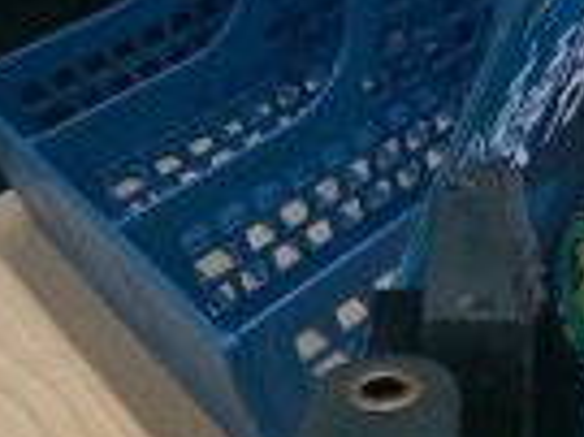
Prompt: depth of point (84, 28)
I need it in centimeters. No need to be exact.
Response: 51 centimeters

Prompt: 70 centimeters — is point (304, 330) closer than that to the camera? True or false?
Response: true

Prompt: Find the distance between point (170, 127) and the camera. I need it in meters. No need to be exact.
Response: 0.46 meters

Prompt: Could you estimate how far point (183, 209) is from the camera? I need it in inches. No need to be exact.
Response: 15 inches

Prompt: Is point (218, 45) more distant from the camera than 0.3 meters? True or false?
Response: true

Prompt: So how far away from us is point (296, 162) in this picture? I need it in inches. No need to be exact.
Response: 16 inches

